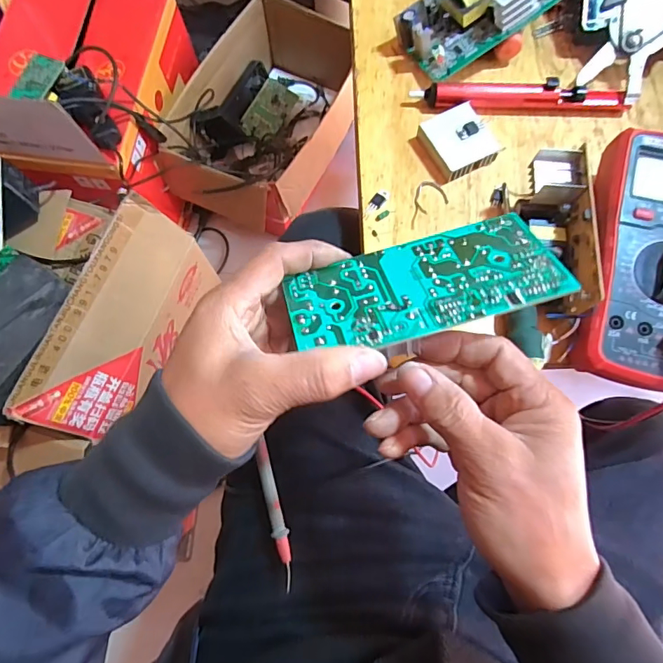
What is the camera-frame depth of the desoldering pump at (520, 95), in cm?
40.3
